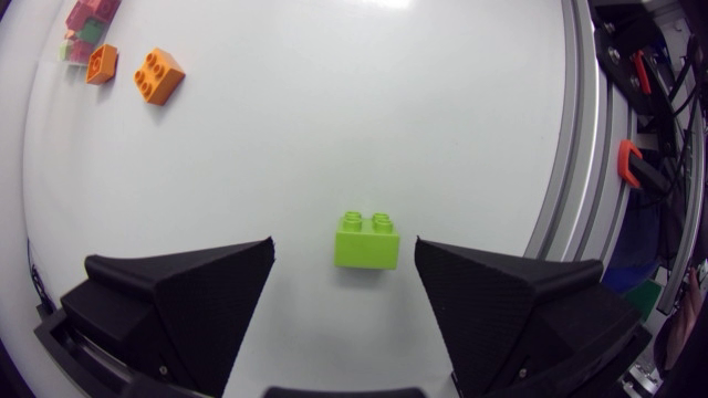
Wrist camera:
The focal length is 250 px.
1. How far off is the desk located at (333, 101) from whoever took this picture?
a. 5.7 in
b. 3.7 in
a
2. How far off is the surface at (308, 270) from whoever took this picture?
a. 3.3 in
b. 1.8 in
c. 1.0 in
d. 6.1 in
d
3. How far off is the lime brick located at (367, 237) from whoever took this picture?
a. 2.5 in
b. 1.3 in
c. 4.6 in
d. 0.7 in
c
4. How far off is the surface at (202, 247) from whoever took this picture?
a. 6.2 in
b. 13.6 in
a
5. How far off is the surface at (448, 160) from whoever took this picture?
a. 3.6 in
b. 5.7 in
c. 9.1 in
b
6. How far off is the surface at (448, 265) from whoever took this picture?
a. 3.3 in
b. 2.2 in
a
